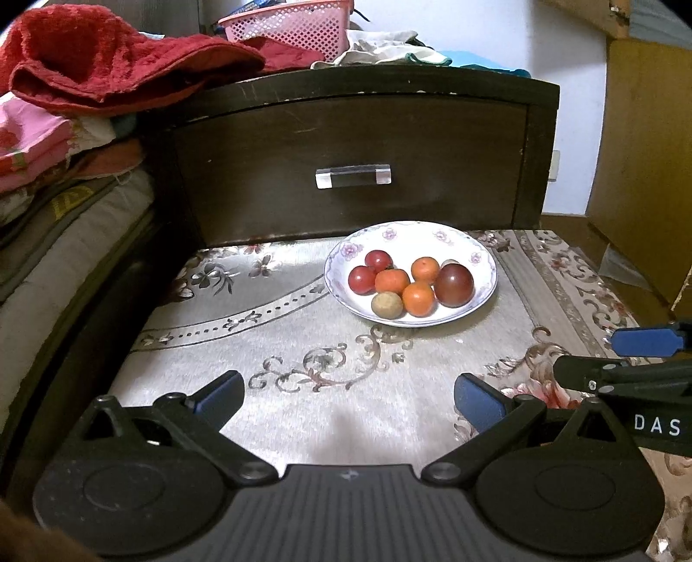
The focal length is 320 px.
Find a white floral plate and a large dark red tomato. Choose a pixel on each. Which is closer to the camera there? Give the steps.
White floral plate: pixel (478, 250), depth ≈ 33.7 cm
Large dark red tomato: pixel (454, 279), depth ≈ 28.7 cm
Compare the depths: 28.7 < 33.7
Answer: large dark red tomato
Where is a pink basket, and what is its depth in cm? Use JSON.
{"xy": [289, 26], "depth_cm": 40.0}
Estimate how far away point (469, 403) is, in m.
0.124
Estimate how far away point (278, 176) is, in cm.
37.3
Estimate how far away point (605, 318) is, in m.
0.270
